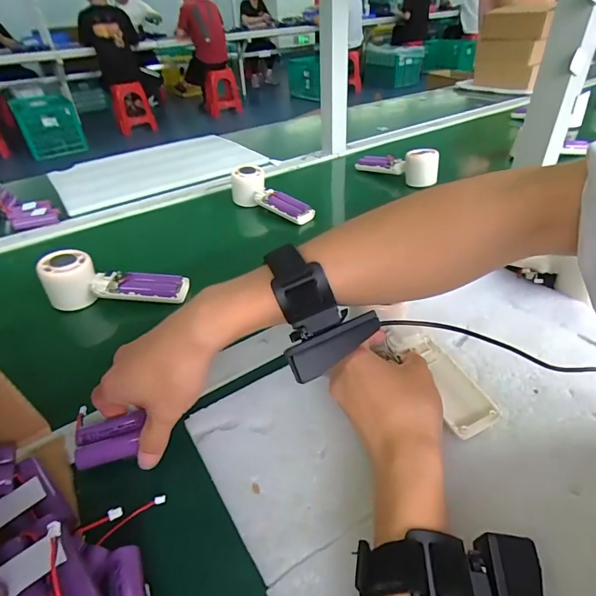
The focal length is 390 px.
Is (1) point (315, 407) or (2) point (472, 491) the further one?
(1) point (315, 407)

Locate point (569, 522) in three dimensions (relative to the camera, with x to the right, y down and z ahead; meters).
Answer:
(0.174, 0.144, 0.252)

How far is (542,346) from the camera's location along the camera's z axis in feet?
1.24

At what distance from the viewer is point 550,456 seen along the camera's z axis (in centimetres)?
28.8

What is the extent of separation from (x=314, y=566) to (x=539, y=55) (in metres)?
1.50

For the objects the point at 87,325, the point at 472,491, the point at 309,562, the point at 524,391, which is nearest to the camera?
the point at 309,562

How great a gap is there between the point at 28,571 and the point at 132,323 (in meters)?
0.31

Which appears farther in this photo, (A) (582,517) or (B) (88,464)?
(B) (88,464)

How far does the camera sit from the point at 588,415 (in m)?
0.31

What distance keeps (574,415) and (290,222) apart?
1.463 ft

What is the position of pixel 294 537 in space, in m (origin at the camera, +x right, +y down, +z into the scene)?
(-0.002, 0.154, 0.252)

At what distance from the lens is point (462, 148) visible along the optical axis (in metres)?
1.08

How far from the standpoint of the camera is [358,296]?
27.2 centimetres

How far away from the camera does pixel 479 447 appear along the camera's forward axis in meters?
0.29

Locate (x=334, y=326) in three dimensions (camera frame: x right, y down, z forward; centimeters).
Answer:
(2.6, 2.0, 27.6)

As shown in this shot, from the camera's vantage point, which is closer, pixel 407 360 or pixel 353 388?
pixel 353 388

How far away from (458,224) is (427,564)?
181 mm

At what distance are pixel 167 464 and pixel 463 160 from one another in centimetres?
110.8

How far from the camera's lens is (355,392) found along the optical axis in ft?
0.89

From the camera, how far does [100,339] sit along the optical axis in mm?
507

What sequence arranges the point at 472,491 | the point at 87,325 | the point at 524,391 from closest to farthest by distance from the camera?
1. the point at 472,491
2. the point at 524,391
3. the point at 87,325

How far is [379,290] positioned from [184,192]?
576mm

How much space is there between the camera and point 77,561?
22.3 cm
